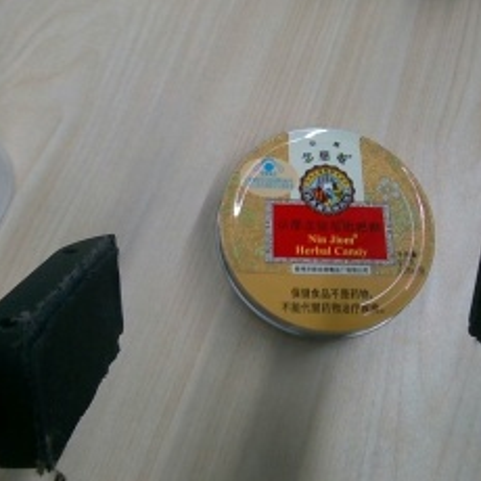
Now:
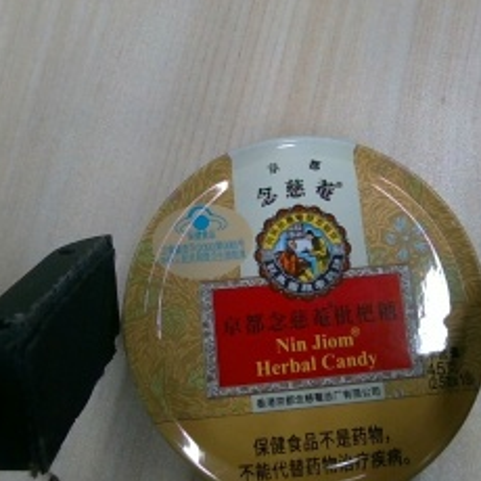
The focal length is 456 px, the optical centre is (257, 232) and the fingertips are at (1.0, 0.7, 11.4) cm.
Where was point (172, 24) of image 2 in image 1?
[248, 69]
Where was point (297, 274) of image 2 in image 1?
[323, 201]
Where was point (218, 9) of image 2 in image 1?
[278, 64]
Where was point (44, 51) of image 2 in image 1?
[167, 75]
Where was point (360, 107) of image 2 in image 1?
[365, 122]
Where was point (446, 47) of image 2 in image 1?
[419, 100]
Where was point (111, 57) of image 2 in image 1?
[208, 83]
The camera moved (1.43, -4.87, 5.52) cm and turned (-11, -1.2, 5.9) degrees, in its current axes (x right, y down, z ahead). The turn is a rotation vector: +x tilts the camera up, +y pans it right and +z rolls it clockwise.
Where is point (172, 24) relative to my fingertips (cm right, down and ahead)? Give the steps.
Match in image 1: (248, 69)
Lens distortion: small
Corrected for the turn = (248, 69) rotated by (11, 1.2, -5.9) degrees = (234, -37)
Parallax in x = 234 - 172 = 62 px
Pixels from centre = 234 - 257 = -23 px
Depth = (focal length · move right - pixels from centre · move ahead) / parallax = (456 · 1.43 - (-23) · 5.52) / 62 = (652.08 - (-126.96)) / 62 = 779.04 / 62 = 12.6 cm
Right of the camera = (x - centre x) · depth / focal length = (172 - 257) · 12.6 / 456 = -2.3 cm
Down from the camera = (y - centre y) · depth / focal length = (24 - 232) · 12.6 / 456 = -5.7 cm
From the fingertips = (right, down, depth) - fingertips = (-2.3, -5.7, 12.6) - (1.0, 0.7, 11.4) = (-3.3, -6.4, 1.2) cm
Would closing now pinch that exact spot? no
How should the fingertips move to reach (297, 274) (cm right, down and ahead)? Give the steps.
Match in image 1: (323, 201)
Lens distortion: small
Corrected for the turn = (323, 201) rotated by (11, 1.2, -5.9) degrees = (327, 103)
Parallax in y = 103 - 274 = -171 px
Pixels from centre = 103 - 232 = -129 px
Depth = (focal length · move down - pixels from centre · move ahead) / parallax = (456 · (-4.87) - (-129) · 5.52) / (-171) = (-2220.72 - (-712.08)) / (-171) = -1508.64 / (-171) = 8.8 cm
Right of the camera = (x - centre x) · depth / focal length = (297 - 257) · 8.8 / 456 = 0.8 cm
Down from the camera = (y - centre y) · depth / focal length = (274 - 232) · 8.8 / 456 = 0.8 cm
From the fingertips = (right, down, depth) - fingertips = (0.8, 0.8, 8.8) - (1.0, 0.7, 11.4) = (-0.2, 0.1, -2.6) cm
Would closing now pinch that exact spot? yes
